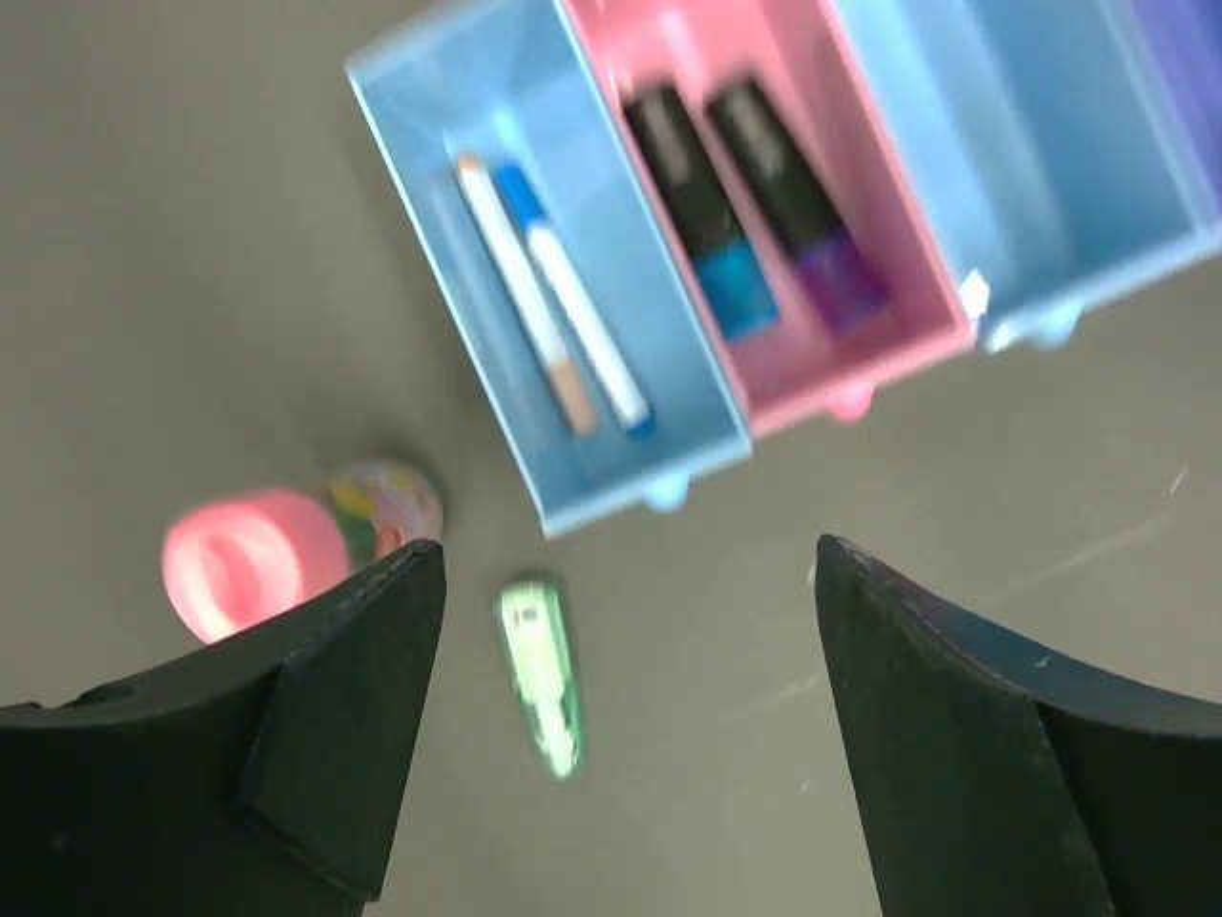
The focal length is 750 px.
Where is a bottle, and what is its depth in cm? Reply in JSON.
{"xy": [252, 554], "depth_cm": 20.5}
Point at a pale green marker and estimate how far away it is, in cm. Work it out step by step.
Location: (527, 606)
Edge pixels: (517, 685), (571, 674)
Size in the image = sqrt((571 - 517)^2 + (685 - 674)^2) = 55 px
Actual size ≈ 2.4 cm
Depth = focal length * actual size / size in the image = 750 * 2.4 / 55 = 32.7 cm
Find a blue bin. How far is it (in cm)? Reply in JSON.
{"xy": [489, 81], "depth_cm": 28.1}
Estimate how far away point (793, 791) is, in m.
0.32
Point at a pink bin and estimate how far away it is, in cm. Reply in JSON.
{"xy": [791, 371], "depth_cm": 29.9}
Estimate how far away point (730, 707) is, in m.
0.32
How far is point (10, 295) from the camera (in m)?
0.34
